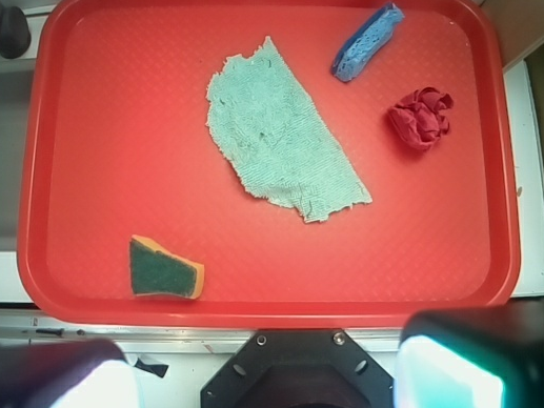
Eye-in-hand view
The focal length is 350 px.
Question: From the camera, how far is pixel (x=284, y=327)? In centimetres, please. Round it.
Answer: 28

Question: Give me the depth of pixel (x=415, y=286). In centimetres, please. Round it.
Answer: 30

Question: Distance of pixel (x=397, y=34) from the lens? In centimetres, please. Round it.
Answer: 33

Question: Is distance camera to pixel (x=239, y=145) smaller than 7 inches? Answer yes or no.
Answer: no

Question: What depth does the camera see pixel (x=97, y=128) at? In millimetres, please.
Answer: 310

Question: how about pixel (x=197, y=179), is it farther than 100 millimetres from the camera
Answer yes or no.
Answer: yes

